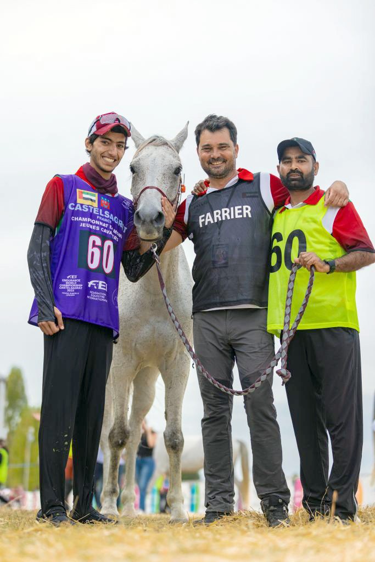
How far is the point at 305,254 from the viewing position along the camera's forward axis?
3941 mm

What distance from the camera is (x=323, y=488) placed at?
4129 mm

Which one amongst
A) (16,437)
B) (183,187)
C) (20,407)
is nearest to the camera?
(183,187)

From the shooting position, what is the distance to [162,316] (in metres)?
5.41

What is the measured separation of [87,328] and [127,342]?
1493 millimetres

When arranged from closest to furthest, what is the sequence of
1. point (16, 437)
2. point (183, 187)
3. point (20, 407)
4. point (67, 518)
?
1. point (67, 518)
2. point (183, 187)
3. point (16, 437)
4. point (20, 407)

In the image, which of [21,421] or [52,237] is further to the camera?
[21,421]

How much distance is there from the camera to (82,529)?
300 cm

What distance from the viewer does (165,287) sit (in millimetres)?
5348

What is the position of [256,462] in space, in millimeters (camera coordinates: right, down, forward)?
(447, 1185, 4020)

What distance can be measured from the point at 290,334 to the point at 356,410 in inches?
25.4

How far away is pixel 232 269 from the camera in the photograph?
169 inches

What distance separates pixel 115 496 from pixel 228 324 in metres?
2.45

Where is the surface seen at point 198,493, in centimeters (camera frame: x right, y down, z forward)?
(27, 525, 1522)

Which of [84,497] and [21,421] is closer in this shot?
[84,497]

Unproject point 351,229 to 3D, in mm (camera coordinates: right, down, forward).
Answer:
(1090, -346, 4113)

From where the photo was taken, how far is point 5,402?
5094 centimetres

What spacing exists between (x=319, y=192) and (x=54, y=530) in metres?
2.77

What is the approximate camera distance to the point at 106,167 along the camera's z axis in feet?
14.5

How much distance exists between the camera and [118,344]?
5543mm

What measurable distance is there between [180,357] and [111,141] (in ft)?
6.78

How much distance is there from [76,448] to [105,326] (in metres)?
0.83

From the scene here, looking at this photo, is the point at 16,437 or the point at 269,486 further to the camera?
the point at 16,437
